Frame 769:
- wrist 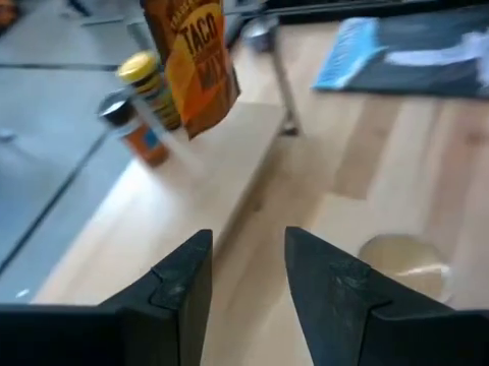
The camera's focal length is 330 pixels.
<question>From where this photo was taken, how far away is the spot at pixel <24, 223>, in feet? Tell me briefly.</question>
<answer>The camera is 6.2 feet from the spot at pixel <24, 223>.</answer>
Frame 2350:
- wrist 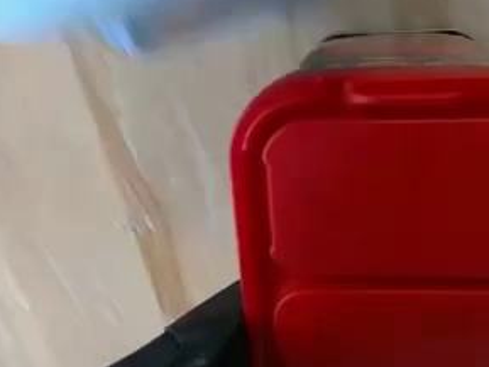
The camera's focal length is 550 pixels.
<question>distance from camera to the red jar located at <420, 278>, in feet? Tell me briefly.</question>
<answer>Approximately 0.2 feet.</answer>
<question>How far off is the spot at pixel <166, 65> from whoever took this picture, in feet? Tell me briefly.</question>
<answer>Around 0.5 feet.</answer>
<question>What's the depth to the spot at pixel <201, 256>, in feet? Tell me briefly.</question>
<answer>Looks like 0.6 feet.</answer>
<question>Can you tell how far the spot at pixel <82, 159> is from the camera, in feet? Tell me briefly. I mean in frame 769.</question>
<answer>Somewhere near 6.8 feet.</answer>
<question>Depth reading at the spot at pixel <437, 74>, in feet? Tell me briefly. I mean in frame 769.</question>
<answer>That's 1.4 feet.</answer>
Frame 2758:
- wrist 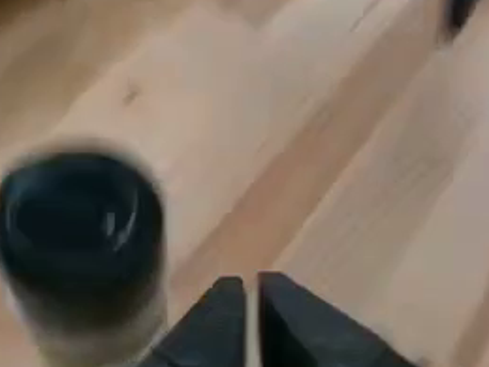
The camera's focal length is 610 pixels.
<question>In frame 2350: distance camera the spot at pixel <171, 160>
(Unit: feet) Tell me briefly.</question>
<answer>0.6 feet from the camera.</answer>
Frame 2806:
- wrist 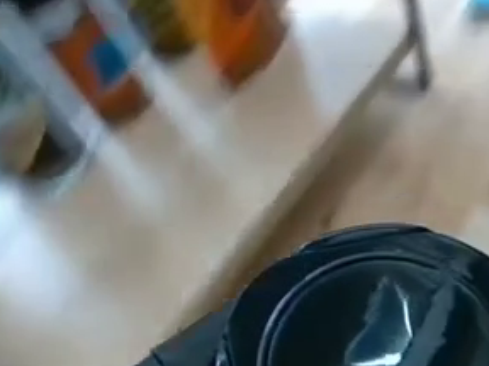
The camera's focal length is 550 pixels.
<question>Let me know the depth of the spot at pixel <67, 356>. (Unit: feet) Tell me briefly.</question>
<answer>It's roughly 0.8 feet from the lens.</answer>
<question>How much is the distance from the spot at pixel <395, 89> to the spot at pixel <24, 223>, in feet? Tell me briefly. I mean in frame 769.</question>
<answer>It comes to 7.0 feet.</answer>
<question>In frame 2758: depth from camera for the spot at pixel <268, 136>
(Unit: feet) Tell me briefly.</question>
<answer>It's roughly 1.1 feet from the lens.</answer>
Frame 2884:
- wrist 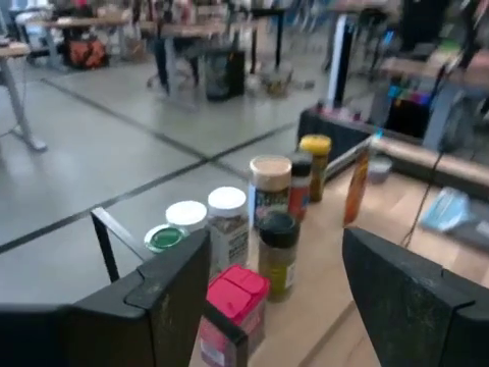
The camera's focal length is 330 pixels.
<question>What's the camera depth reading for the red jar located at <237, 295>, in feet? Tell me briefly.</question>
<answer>1.0 feet or so.</answer>
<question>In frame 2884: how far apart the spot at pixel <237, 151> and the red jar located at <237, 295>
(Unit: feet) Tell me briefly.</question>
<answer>Just about 8.2 feet.</answer>
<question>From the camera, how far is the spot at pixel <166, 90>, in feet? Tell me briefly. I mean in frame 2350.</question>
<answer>The depth is 0.5 feet.</answer>
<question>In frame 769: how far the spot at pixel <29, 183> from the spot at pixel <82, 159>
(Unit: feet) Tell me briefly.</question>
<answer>roughly 1.5 feet</answer>
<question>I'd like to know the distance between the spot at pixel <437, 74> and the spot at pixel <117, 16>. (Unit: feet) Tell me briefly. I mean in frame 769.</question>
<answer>Approximately 11.9 feet.</answer>
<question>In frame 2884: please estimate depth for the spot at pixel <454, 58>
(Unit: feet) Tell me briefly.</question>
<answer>About 6.4 feet.</answer>
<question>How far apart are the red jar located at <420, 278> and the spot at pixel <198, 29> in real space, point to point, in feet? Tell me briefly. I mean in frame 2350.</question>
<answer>That's roughly 0.4 feet.</answer>
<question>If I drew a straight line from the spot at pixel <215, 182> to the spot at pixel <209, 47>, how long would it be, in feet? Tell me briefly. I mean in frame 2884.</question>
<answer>Around 7.4 feet, point to point.</answer>
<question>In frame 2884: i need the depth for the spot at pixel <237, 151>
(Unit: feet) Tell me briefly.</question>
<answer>Depth: 9.1 feet.</answer>
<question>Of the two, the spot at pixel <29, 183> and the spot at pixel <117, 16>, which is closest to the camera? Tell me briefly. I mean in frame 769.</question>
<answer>The spot at pixel <29, 183> sits closer.</answer>
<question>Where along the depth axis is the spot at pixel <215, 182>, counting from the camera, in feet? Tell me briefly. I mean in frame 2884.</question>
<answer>Maybe 7.7 feet.</answer>
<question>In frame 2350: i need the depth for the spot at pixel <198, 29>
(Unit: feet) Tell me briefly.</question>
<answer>It's about 0.5 feet away.</answer>
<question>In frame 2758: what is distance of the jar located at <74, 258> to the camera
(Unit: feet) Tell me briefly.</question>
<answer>Its depth is about 0.5 feet.</answer>
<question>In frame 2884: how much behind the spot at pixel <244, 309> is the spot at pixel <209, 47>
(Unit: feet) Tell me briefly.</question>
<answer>11.9 feet.</answer>
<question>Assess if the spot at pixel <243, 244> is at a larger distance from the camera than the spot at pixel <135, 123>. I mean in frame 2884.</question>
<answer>no</answer>
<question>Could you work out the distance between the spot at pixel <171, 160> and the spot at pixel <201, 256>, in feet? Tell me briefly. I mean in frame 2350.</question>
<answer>approx 0.1 feet</answer>
